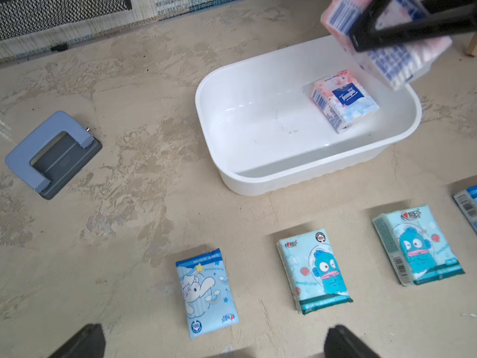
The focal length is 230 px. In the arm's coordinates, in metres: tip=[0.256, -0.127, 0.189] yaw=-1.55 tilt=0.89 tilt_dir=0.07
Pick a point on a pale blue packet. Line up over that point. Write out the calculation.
Pale blue packet: at (211, 315)
Going straight down, the gripper lands at: (225, 324)
Error right in the image ≈ -0.013 m
Error up in the image ≈ 0.007 m
Image right, in the arm's axes = (cos(yaw), sin(yaw)) = (cos(-1.55), sin(-1.55)) = (0.021, -1.000)
Image up, in the arm's axes = (-sin(yaw), cos(yaw)) = (1.000, 0.021)
Move = error right × image right + error up × image up = -0.013 × (0.021, -1.000) + 0.007 × (1.000, 0.021) = (0.007, 0.013) m
Target = tip + move = (0.256, -0.127) + (0.007, 0.013) = (0.263, -0.114) m
Length of the move = √(0.007² + 0.013²) = 0.015 m
Already lined up (within 0.02 m)? 0.015 < 0.02, so yes
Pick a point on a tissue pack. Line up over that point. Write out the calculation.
Tissue pack: at (423, 261)
Going straight down, the gripper lands at: (225, 324)
Error right in the image ≈ 0.199 m
Error up in the image ≈ 0.053 m
Image right, in the arm's axes = (cos(yaw), sin(yaw)) = (cos(-1.55), sin(-1.55)) = (0.021, -1.000)
Image up, in the arm's axes = (-sin(yaw), cos(yaw)) = (1.000, 0.021)
Move = error right × image right + error up × image up = 0.199 × (0.021, -1.000) + 0.053 × (1.000, 0.021) = (0.057, -0.198) m
Target = tip + move = (0.256, -0.127) + (0.057, -0.198) = (0.313, -0.325) m
Length of the move = √(0.057² + (-0.198)²) = 0.206 m
Already lined up (within 0.02 m)? 0.206 ≥ 0.02, so no
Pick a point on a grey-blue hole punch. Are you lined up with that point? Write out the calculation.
Grey-blue hole punch: at (56, 150)
Going straight down, the gripper lands at: (225, 324)
Error right in the image ≈ -0.233 m
Error up in the image ≈ 0.205 m
Image right, in the arm's axes = (cos(yaw), sin(yaw)) = (cos(-1.55), sin(-1.55)) = (0.021, -1.000)
Image up, in the arm's axes = (-sin(yaw), cos(yaw)) = (1.000, 0.021)
Move = error right × image right + error up × image up = -0.233 × (0.021, -1.000) + 0.205 × (1.000, 0.021) = (0.200, 0.237) m
Target = tip + move = (0.256, -0.127) + (0.200, 0.237) = (0.456, 0.110) m
Length of the move = √(0.200² + 0.237²) = 0.310 m
Lined up (within 0.02 m)? 0.310 ≥ 0.02, so no
